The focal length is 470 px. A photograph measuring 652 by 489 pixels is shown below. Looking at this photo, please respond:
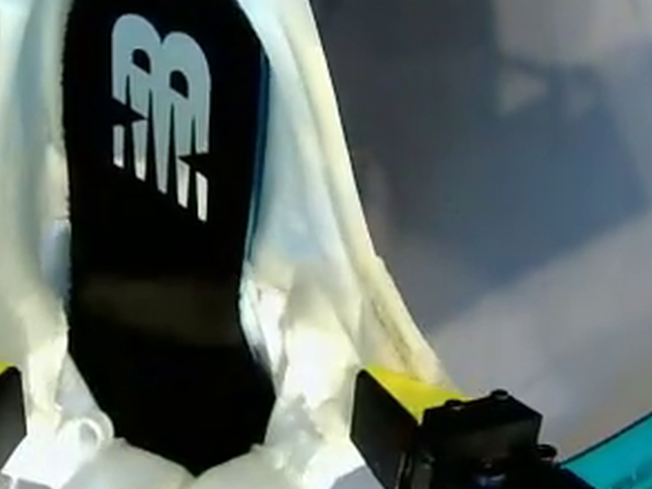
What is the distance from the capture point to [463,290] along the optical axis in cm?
22.9

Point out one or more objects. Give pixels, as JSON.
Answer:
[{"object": "black insole", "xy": [159, 187]}]

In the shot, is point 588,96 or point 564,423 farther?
point 564,423

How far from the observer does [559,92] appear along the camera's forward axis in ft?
0.664

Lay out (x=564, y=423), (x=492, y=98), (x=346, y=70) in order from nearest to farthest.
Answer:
(x=346, y=70)
(x=492, y=98)
(x=564, y=423)

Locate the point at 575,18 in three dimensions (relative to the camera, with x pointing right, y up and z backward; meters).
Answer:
(0.132, 0.102, -0.191)

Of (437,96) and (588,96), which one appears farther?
(588,96)

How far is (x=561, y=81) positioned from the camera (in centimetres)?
20.1

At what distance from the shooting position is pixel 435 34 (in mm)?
175

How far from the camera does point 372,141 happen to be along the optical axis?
0.606 ft

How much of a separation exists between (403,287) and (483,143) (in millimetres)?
74

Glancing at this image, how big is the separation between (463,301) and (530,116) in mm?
94

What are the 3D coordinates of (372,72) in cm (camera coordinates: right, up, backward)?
(2.0, 6.5, -17.4)

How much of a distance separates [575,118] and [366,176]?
0.121 m

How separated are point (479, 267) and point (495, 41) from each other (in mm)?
105

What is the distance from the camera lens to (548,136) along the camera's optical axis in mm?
210

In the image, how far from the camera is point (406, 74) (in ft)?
0.583

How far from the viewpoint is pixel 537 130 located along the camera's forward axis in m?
0.206
